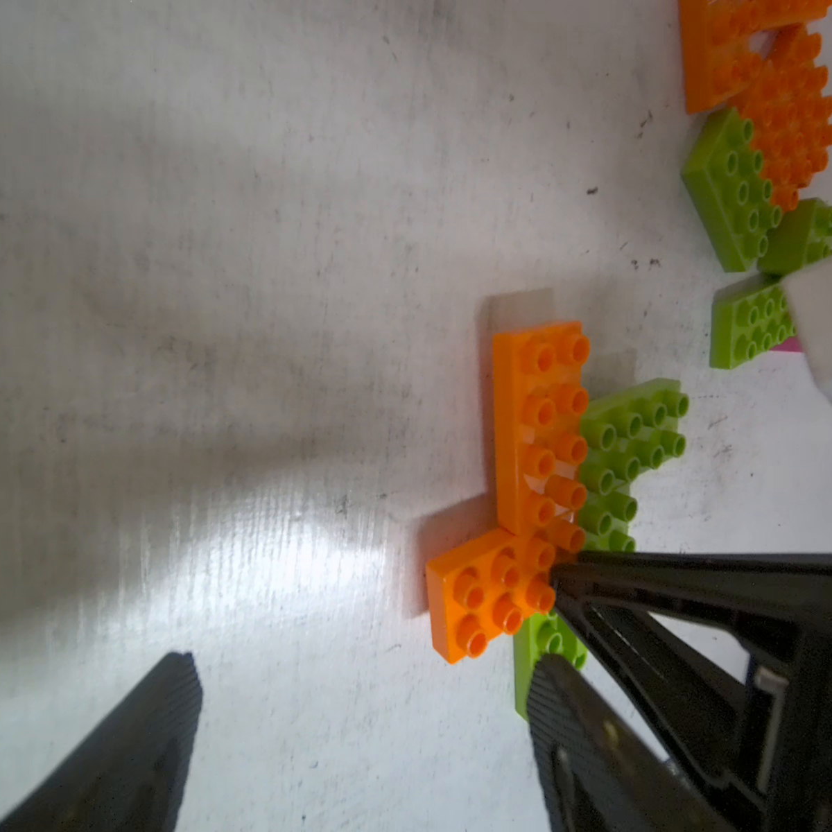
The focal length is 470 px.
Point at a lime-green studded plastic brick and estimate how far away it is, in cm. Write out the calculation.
Location: (730, 188)
Edges: (707, 120), (754, 263)
Apparent span = √((754 - 707)² + (263 - 120)²) = 151 px
Actual span ≈ 6.6 cm
Distance = focal length · actual span / apparent span = 470 · 6.6 / 151 = 20.5 cm
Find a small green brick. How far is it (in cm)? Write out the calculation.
Location: (753, 322)
Edges: (731, 295), (759, 354)
Apparent span = √((759 - 731)² + (354 - 295)²) = 65 px
Actual span ≈ 3.3 cm
Distance = focal length · actual span / apparent span = 470 · 3.3 / 65 = 23.9 cm
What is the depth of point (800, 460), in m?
0.318
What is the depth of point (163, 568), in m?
0.118
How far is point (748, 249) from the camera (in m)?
0.214
